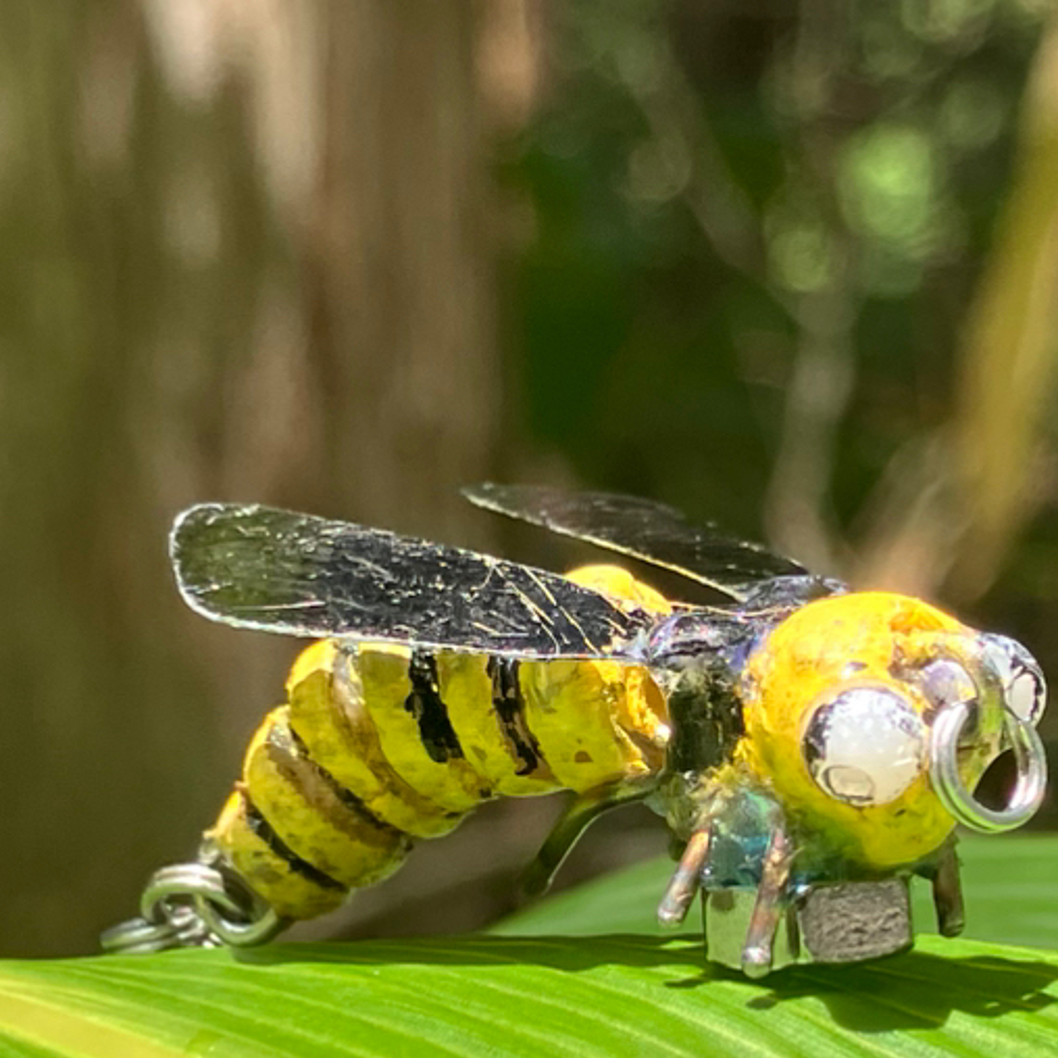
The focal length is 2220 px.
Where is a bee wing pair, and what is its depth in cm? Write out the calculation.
Location: (457, 582)
Opposite edges: (173, 575), (829, 588)
Apparent span = sqrt((829 - 173)^2 + (588 - 575)^2) = 656 px
True span ≈ 2.8 cm
Depth = focal length * true span / apparent span = 2220 * 2.8 / 656 = 9.5 cm
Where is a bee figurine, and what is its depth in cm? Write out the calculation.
Location: (598, 721)
Opposite edges: (182, 592), (1038, 761)
Apparent span = sqrt((1038 - 182)^2 + (761 - 592)^2) = 873 px
True span ≈ 3.7 cm
Depth = focal length * true span / apparent span = 2220 * 3.7 / 873 = 9.4 cm
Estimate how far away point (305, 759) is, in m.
0.104
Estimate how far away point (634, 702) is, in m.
0.099
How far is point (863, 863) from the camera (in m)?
0.091
